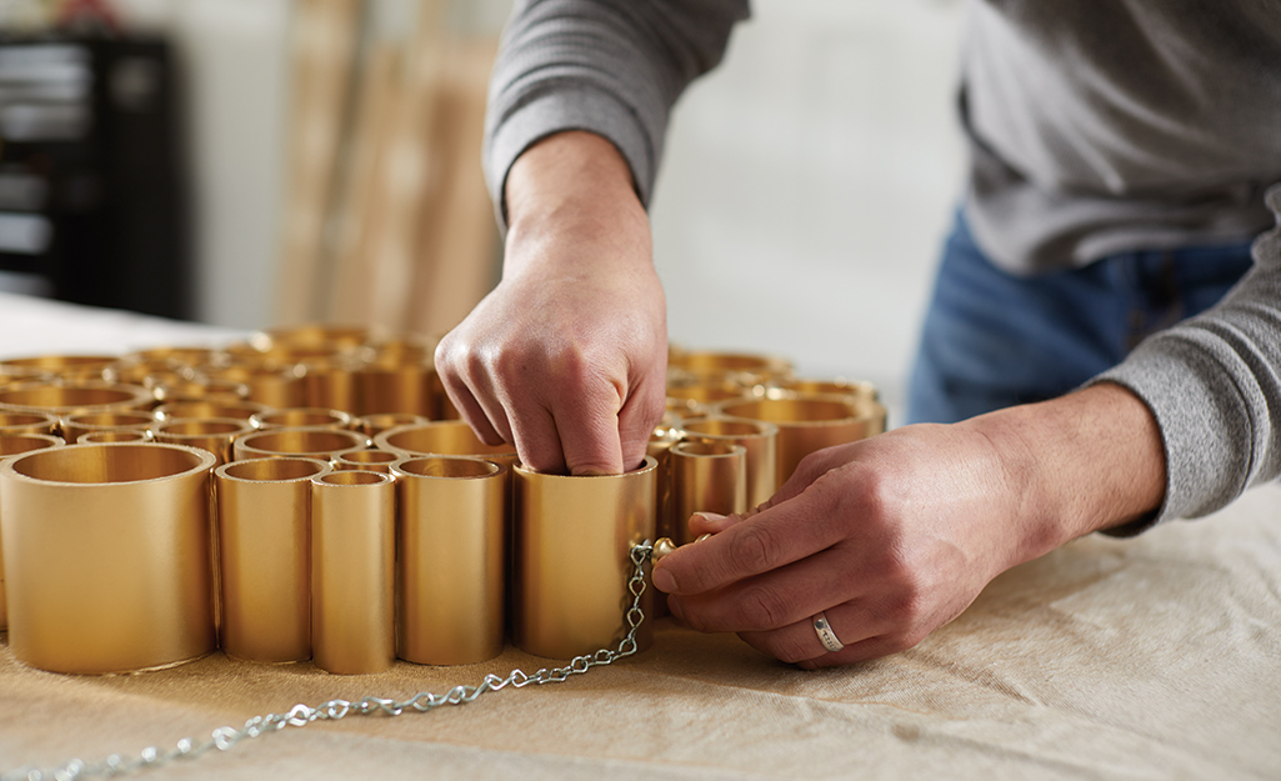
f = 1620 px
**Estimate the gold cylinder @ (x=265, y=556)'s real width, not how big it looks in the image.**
1.4 in

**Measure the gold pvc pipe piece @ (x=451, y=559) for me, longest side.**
3.3 in

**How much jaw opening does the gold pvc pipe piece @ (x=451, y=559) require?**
1.7 in

